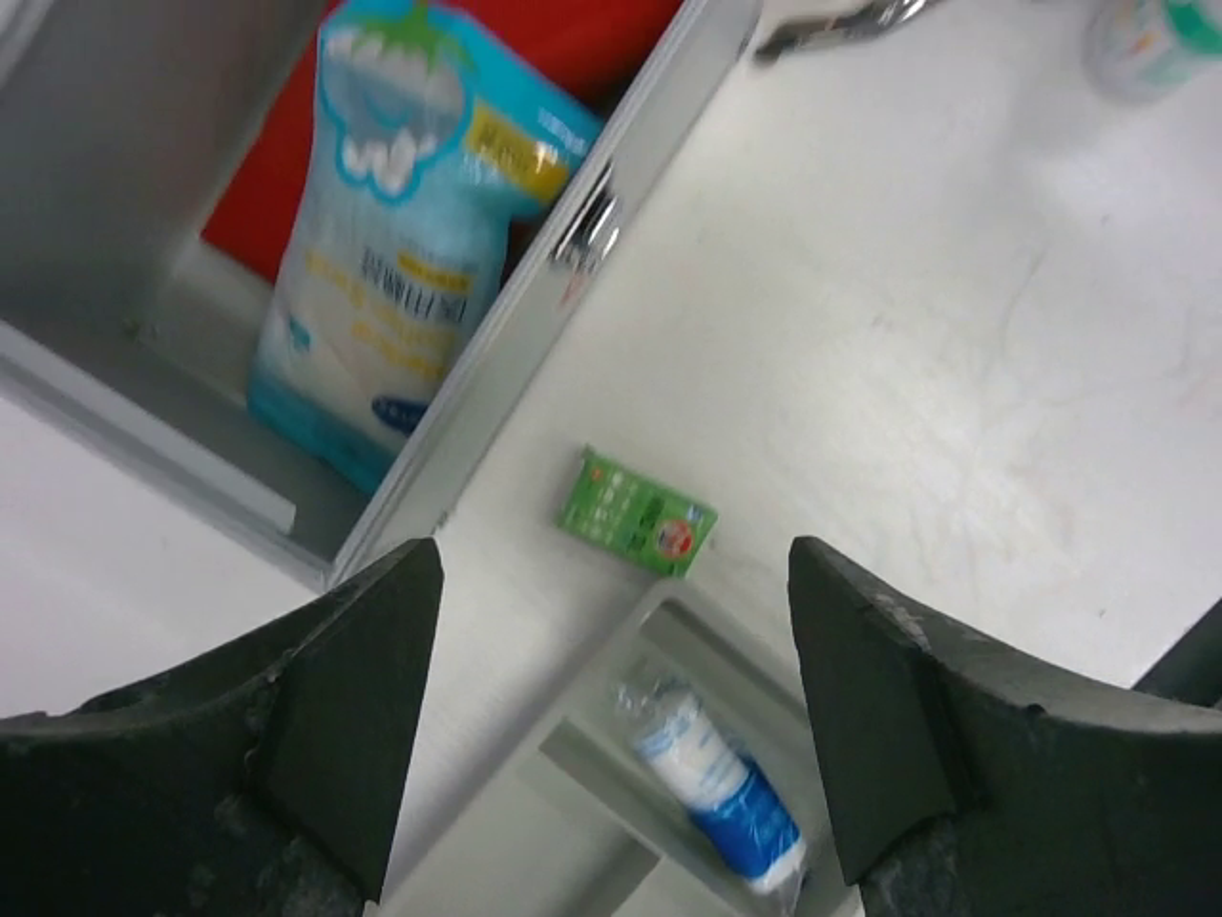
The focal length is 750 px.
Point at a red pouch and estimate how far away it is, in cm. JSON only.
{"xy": [583, 35], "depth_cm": 25.5}
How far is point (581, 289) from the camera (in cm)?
29.6
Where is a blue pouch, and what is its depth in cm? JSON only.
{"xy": [405, 251], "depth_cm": 24.1}
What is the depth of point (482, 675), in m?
0.32
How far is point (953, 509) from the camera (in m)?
0.32
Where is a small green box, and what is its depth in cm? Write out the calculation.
Position in the image: (640, 512)
Edges: (573, 487), (700, 549)
Apparent size = √((700 − 573)² + (549 − 487)²) = 141 px
True size ≈ 5.6 cm
Depth = focal length × true size ÷ apparent size = 750 × 5.6 ÷ 141 = 29.8 cm
